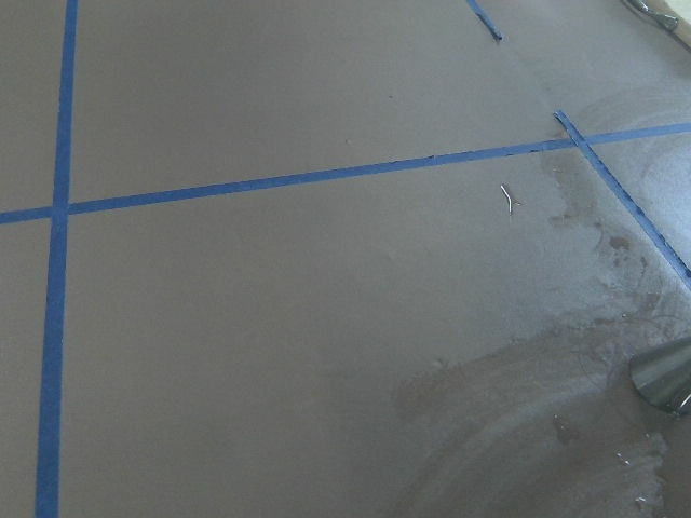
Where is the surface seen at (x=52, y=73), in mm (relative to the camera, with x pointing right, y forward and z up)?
(-240, 408, 154)

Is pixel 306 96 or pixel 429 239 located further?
pixel 306 96

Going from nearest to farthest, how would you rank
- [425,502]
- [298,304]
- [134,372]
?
1. [425,502]
2. [134,372]
3. [298,304]

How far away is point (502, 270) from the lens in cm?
33.5

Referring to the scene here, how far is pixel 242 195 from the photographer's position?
1.154ft

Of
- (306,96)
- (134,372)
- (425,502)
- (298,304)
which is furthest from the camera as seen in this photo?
(306,96)

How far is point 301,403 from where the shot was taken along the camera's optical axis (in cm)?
27.0

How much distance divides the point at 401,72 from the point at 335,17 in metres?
0.104

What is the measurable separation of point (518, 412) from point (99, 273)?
258 mm

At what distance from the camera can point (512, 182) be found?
1.262ft

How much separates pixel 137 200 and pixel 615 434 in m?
0.327

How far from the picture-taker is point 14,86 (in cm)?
39.5

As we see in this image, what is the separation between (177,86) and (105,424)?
278 mm

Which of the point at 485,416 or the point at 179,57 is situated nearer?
the point at 485,416

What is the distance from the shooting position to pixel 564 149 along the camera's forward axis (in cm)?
41.4

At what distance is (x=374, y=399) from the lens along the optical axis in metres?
0.275

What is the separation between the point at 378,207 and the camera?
14.06 inches

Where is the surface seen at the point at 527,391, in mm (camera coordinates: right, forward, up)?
(103, 286, -74)

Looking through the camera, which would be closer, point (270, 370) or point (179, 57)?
point (270, 370)

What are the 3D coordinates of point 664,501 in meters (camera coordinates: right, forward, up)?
(0.164, 0.257, -0.124)

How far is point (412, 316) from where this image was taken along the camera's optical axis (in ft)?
1.009

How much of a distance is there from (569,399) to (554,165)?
19.8 centimetres

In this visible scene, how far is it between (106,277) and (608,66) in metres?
0.492
